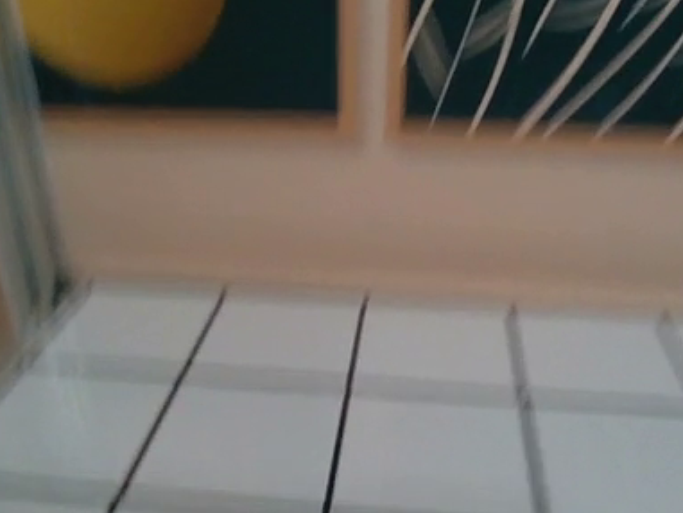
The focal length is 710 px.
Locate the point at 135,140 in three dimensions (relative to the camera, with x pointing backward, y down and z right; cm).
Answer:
(-50.9, -8.1, -14.6)

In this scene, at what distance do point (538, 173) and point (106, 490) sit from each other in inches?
13.11

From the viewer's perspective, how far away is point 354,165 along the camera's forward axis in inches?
19.58

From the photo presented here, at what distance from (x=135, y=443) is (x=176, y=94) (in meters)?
0.24

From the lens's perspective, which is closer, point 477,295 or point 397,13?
point 397,13

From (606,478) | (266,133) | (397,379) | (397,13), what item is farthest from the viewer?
(266,133)

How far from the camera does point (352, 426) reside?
1.245 ft

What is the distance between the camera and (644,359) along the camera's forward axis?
0.43 meters

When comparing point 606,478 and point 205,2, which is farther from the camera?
point 205,2

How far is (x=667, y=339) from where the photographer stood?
453 mm

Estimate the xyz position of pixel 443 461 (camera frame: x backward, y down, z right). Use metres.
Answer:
(-0.353, 0.104, 0.052)

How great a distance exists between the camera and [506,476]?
344 millimetres

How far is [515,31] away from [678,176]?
146mm

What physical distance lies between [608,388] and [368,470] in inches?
6.22

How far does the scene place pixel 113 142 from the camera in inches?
20.15

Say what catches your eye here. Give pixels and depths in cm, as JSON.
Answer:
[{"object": "counter", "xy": [422, 463], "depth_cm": 35.3}]

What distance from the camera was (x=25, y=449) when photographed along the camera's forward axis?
14.28 inches

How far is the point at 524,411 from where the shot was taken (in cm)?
38.9
